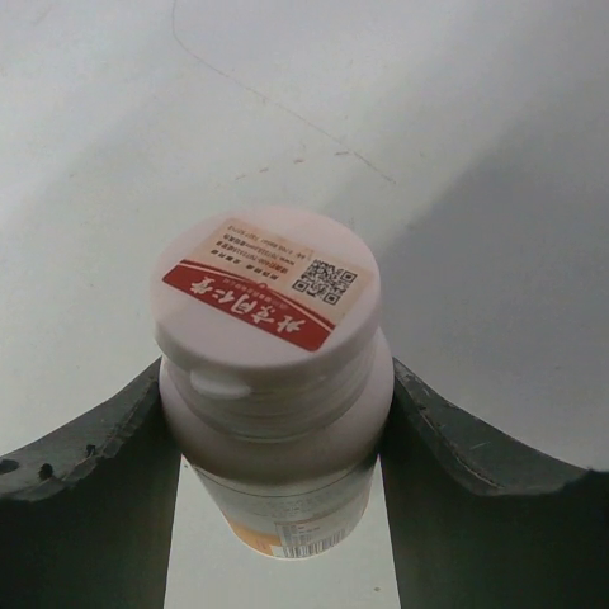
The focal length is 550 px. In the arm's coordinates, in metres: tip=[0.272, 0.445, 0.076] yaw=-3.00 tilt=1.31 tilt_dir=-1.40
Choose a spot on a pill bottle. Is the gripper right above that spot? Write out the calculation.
Pill bottle: pixel (277, 371)
Going straight down, the gripper lands at: (281, 369)
Error right in the image ≈ 0.007 m
Error up in the image ≈ -0.022 m
Image right, in the arm's axes = (cos(yaw), sin(yaw)) = (cos(-3.00), sin(-3.00)) = (-0.990, -0.141)
Image up, in the arm's axes = (-sin(yaw), cos(yaw)) = (0.141, -0.990)
Move = error right × image right + error up × image up = 0.007 × (-0.990, -0.141) + (-0.022) × (0.141, -0.990) = (-0.010, 0.021) m
Target = tip + move = (0.272, 0.445) + (-0.010, 0.021) = (0.262, 0.466) m
Distance to move = √((-0.010)² + 0.021²) = 0.023 m
Lined up (within 0.02 m)? 0.023 ≥ 0.02, so no
